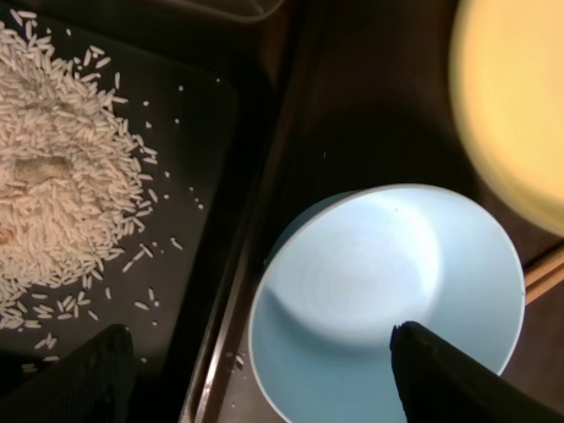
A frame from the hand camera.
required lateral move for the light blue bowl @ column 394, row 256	Right.
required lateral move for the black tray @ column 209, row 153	Left.
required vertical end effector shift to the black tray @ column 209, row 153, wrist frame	0.5 in up.
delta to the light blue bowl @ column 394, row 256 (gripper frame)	2.7 in right, 1.7 in down, 4.0 in forward.
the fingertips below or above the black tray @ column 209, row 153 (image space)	Below.
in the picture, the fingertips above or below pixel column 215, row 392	Above.
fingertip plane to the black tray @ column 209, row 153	4.1 in.
